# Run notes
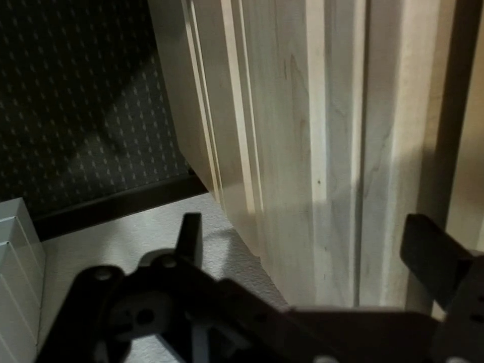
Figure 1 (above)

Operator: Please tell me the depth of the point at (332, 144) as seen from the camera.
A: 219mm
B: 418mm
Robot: A
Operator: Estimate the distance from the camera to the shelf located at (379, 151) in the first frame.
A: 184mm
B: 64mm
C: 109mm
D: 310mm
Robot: A
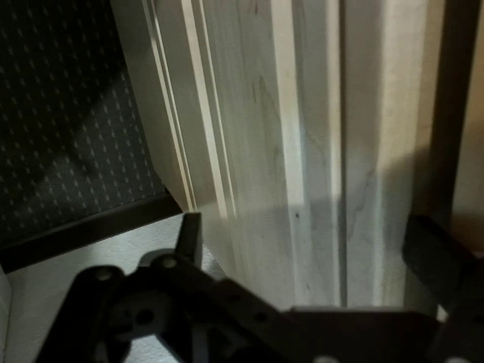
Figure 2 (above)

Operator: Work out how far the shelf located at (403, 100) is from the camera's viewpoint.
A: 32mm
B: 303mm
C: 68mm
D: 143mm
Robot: D
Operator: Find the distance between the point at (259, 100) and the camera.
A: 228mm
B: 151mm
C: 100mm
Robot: A
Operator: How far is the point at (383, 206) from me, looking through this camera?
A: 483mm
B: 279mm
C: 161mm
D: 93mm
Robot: C
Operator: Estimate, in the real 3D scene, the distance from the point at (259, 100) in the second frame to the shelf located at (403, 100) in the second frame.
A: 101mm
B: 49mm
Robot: A
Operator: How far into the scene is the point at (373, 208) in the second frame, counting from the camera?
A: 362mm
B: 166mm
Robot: B
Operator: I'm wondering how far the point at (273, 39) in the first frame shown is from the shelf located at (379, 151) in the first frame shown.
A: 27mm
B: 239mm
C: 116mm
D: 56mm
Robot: C
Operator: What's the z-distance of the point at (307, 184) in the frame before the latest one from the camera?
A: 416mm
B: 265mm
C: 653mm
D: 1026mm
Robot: B
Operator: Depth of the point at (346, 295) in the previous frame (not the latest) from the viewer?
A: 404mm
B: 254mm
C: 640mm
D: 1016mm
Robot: B
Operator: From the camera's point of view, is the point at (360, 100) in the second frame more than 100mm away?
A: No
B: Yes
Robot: B
